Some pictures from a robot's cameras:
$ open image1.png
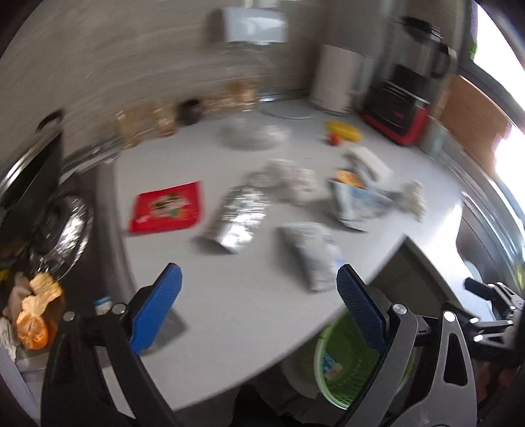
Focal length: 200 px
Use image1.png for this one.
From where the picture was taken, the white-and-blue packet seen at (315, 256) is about 24 centimetres away.
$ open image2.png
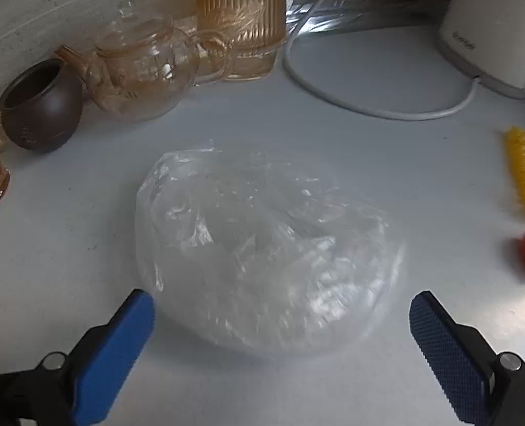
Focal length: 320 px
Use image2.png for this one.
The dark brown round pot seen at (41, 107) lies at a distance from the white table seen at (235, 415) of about 22 centimetres.
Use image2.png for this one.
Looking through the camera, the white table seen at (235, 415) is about 12 centimetres away.
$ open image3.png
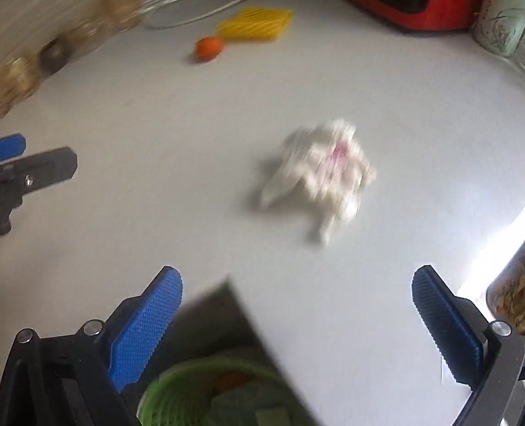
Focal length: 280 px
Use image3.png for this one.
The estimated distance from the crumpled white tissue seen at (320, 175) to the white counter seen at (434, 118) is 16 centimetres.
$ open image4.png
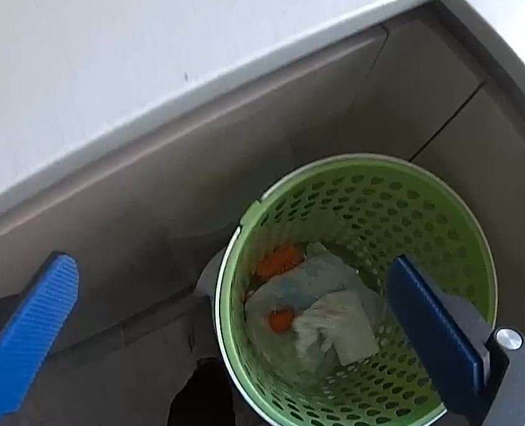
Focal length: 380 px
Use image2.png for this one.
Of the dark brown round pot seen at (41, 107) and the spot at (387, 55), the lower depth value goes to the dark brown round pot seen at (41, 107).
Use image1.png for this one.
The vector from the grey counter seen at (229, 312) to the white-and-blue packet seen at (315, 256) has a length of 12 centimetres.
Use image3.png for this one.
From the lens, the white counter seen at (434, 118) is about 24 centimetres away.
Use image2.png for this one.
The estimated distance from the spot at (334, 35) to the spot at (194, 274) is 30 centimetres.
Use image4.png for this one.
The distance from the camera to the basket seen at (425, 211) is 38 centimetres.
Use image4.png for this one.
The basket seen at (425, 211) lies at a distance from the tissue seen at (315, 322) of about 20 centimetres.
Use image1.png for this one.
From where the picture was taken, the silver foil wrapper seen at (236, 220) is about 28 centimetres away.
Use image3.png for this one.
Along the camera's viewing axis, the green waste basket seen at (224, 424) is 43 centimetres out.
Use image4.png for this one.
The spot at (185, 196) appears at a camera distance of 33 centimetres.
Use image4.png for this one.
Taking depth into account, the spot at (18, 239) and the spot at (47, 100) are 11 centimetres apart.
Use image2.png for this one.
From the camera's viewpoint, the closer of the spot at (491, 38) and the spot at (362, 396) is the spot at (362, 396).
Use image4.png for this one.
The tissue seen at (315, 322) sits 48 centimetres from the camera.
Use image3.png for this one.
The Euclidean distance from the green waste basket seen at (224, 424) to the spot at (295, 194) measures 49 centimetres.
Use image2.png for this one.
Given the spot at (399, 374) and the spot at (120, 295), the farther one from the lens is the spot at (120, 295).
